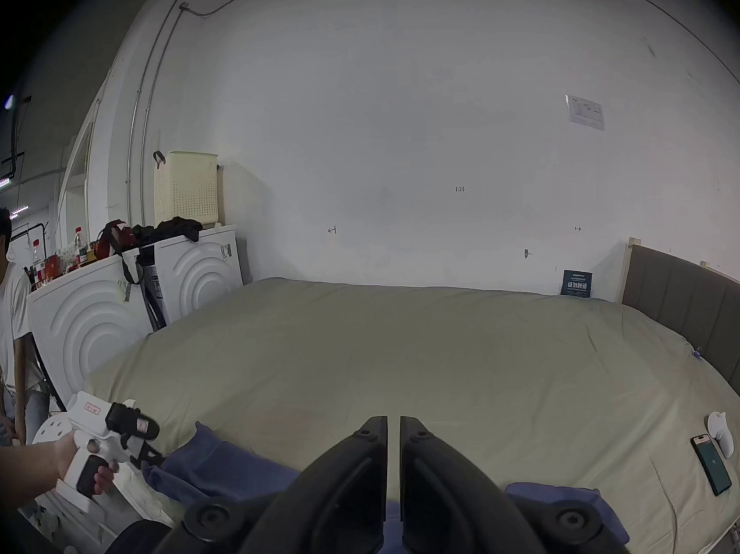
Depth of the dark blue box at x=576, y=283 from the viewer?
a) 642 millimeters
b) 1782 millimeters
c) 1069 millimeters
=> c
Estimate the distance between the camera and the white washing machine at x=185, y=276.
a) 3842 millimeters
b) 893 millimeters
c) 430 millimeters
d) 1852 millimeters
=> b
